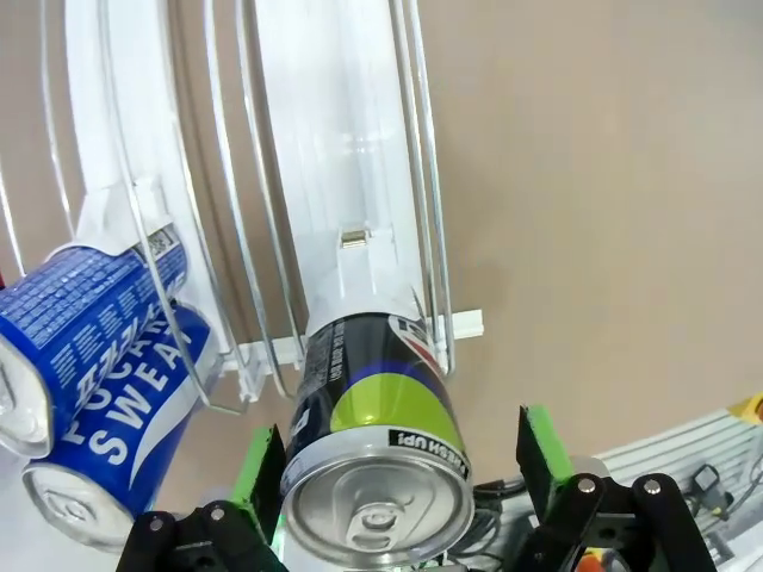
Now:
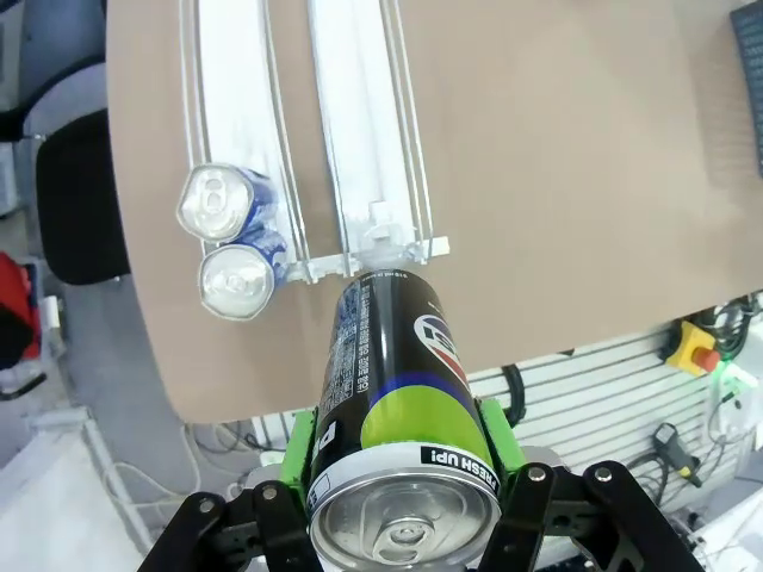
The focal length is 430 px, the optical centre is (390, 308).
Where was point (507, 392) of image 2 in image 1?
hidden
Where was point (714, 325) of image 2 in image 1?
out of view
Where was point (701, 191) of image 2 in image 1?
out of view
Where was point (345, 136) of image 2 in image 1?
[298, 132]
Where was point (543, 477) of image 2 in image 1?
on the gripper
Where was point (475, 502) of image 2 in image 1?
on the gripper
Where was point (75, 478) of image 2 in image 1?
hidden
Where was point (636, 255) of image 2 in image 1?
[742, 322]
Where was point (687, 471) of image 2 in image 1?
[718, 510]
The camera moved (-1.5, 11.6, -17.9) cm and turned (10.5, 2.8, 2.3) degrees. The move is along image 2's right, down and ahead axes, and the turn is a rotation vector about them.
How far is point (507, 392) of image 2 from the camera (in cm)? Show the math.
In image 1: hidden, so can't triangulate
Depth by eye ≈ 64.2 cm
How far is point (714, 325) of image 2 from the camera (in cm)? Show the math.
In image 1: out of view, so can't triangulate
Depth by eye ≈ 65.0 cm
